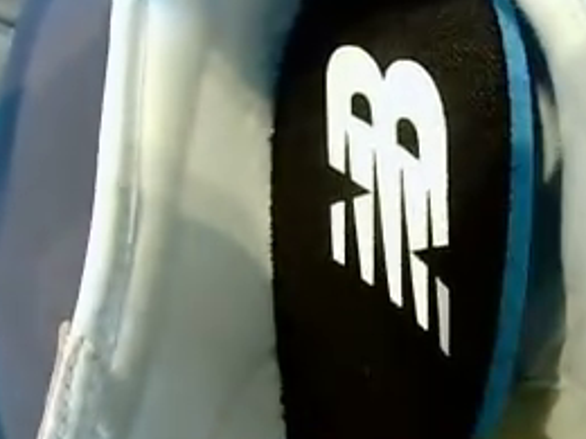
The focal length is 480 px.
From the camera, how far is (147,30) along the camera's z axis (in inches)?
3.03

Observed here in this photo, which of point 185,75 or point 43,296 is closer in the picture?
point 185,75

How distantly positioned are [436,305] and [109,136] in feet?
0.218

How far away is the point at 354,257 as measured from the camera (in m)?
0.093

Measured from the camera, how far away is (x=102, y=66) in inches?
10.16

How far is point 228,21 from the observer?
0.086 metres

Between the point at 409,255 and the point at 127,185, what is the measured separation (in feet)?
0.173

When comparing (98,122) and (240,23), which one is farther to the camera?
(98,122)

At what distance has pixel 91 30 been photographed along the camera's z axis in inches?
11.09

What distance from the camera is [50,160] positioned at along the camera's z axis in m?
0.280

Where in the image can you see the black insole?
(397,219)

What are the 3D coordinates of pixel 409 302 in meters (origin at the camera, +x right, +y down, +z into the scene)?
(0.022, 0.016, 0.087)

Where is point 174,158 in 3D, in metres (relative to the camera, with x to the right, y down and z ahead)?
(-0.022, -0.011, 0.084)

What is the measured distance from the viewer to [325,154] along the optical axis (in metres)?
0.098

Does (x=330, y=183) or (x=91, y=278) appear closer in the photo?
(x=91, y=278)

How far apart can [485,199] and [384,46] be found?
0.037m

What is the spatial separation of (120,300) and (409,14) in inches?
2.85

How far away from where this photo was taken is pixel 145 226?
0.259ft
